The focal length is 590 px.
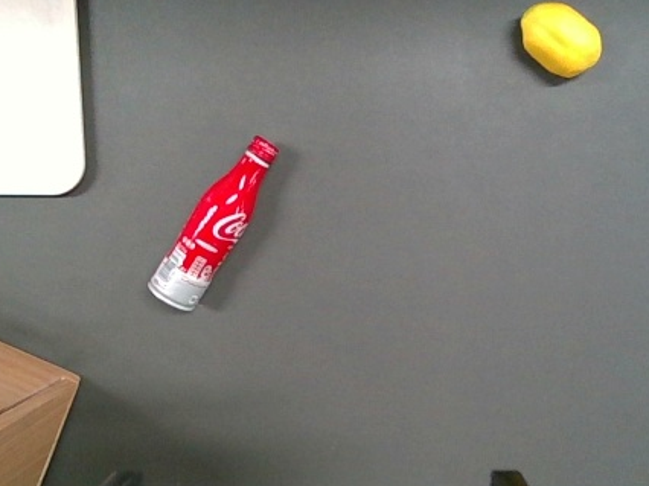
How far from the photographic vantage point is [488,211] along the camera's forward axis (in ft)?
2.003

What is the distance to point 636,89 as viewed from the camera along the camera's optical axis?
1.953ft

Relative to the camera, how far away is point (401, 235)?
617mm

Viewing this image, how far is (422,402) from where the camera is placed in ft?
2.055

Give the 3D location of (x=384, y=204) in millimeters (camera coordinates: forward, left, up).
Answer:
(616, -63, 39)

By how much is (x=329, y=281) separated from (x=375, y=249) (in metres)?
0.059

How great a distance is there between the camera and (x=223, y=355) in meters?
0.635

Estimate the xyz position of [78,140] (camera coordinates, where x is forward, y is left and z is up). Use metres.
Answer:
(0.629, 0.256, 0.106)

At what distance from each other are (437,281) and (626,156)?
0.766 feet

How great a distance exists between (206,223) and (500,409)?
1.206ft

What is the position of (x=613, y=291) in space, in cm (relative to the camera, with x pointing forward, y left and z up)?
(60.8, -30.7, -5.2)

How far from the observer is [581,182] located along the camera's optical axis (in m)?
0.604

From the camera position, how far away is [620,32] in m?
0.593

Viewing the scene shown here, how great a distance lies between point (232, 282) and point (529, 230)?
1.044 ft

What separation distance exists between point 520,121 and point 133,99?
40.0 cm

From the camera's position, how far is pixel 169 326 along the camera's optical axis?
2.087 ft

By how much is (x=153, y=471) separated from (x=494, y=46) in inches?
23.01

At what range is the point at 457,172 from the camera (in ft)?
2.002
